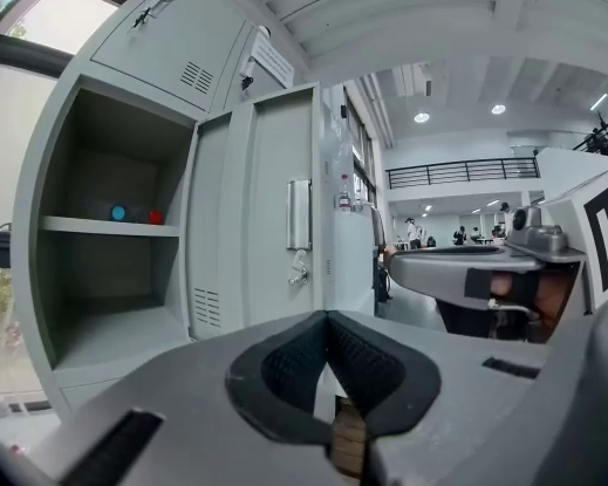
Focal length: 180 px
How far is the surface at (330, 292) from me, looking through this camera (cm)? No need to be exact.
79 centimeters
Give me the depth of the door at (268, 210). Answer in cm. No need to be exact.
23 centimeters
